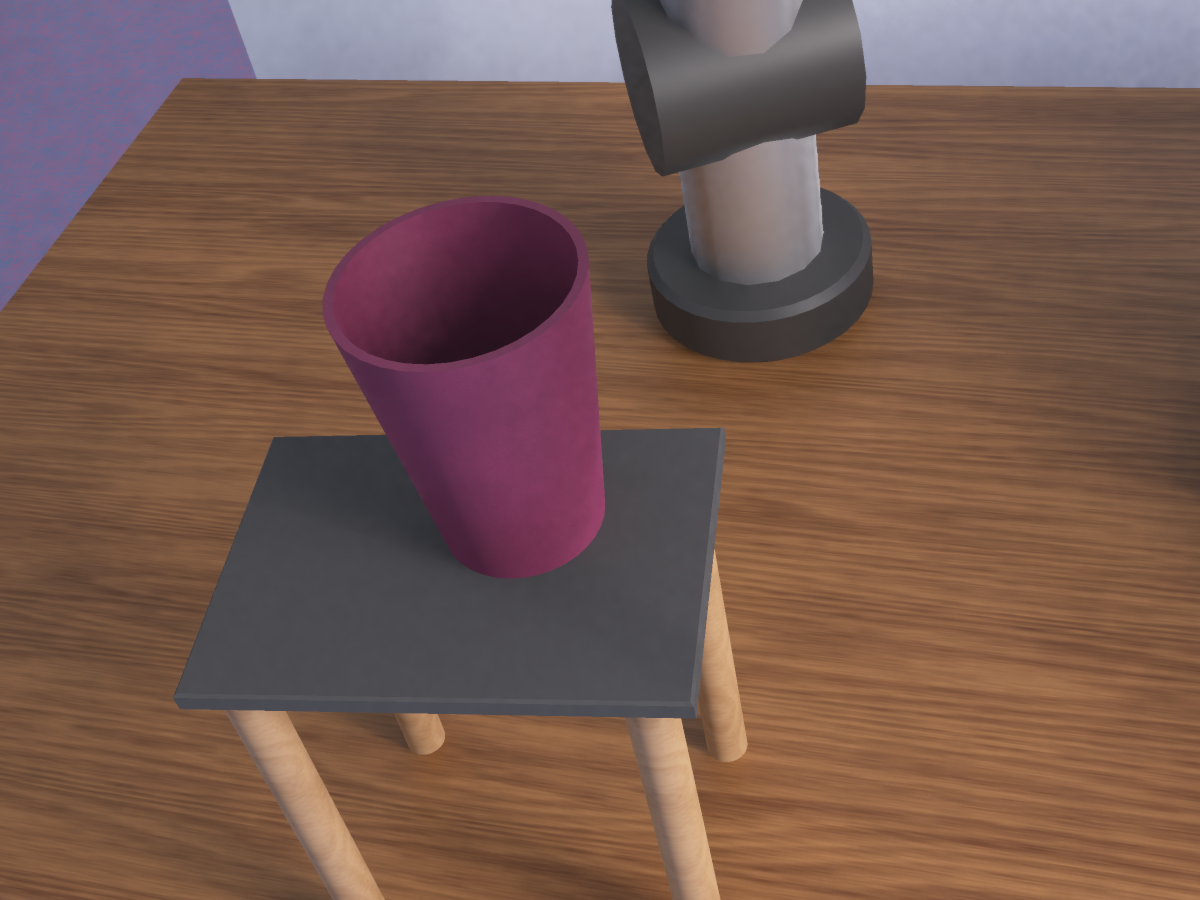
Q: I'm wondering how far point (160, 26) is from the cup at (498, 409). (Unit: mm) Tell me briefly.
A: About 2501 millimeters.
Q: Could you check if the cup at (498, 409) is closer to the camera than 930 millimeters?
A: yes
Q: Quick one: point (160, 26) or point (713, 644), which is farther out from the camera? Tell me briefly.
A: Point (160, 26) is deeper.
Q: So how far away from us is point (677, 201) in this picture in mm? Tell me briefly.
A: The depth is 909 millimeters.
